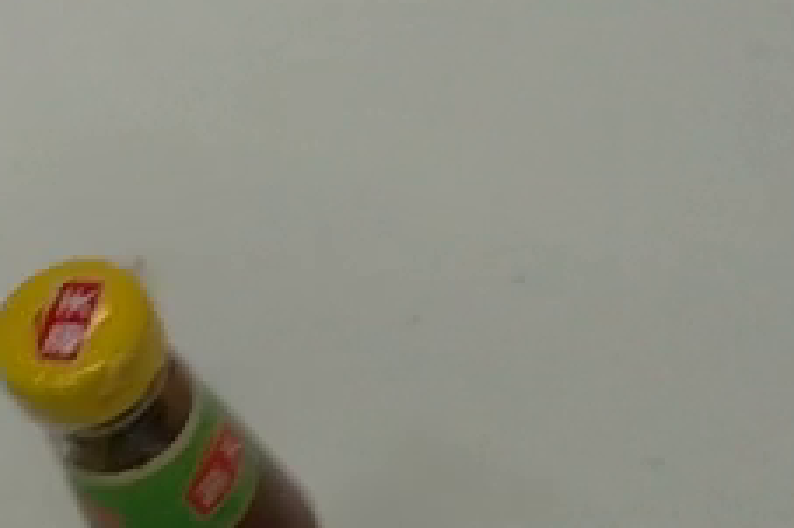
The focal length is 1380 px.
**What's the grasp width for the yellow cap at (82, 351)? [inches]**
1.3 in

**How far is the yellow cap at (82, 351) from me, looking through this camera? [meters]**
0.258 m

